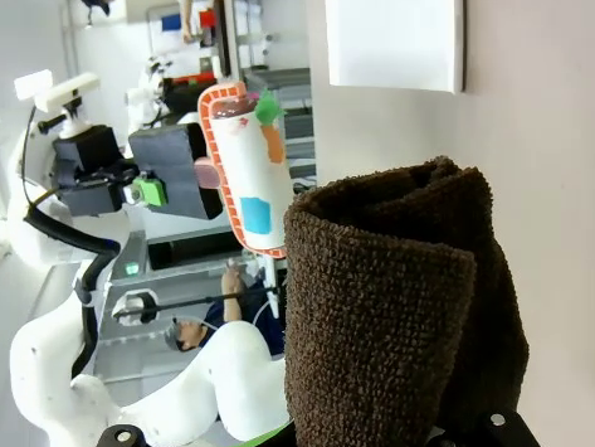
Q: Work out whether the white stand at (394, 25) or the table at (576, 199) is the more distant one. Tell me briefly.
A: The farther one is the white stand.
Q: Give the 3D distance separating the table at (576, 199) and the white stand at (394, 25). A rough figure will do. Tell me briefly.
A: Estimated: 0.20 metres.
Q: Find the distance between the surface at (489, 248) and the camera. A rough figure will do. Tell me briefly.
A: 0.10 metres.
